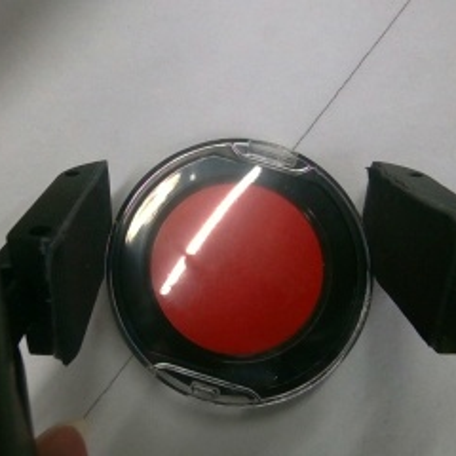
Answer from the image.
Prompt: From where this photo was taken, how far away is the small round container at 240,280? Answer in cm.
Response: 9.6 centimeters

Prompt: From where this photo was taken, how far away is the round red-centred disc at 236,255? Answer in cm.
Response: 9.7 centimeters

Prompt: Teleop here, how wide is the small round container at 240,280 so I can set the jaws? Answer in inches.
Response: 2.3 inches

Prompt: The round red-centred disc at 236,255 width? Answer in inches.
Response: 1.6 inches

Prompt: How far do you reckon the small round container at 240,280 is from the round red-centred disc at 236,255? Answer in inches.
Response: 0.2 inches

